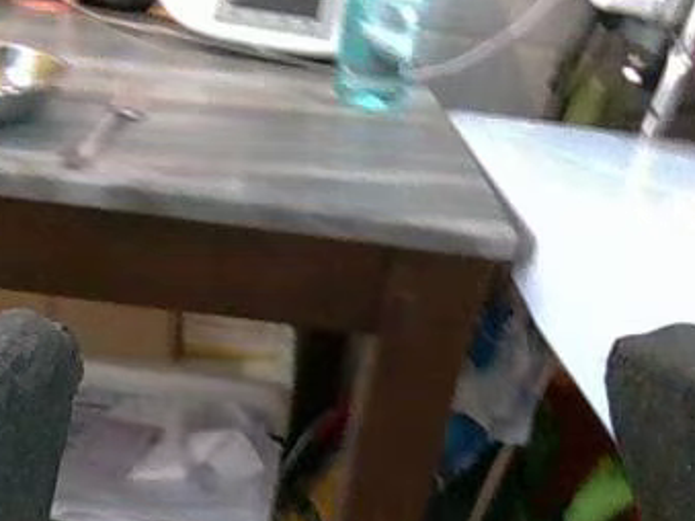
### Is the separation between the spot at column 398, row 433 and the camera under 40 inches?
Yes

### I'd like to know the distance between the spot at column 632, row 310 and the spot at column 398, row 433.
8.5 inches

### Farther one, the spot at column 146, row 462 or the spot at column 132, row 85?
The spot at column 146, row 462

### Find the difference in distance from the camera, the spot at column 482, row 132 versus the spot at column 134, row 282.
9.2 inches

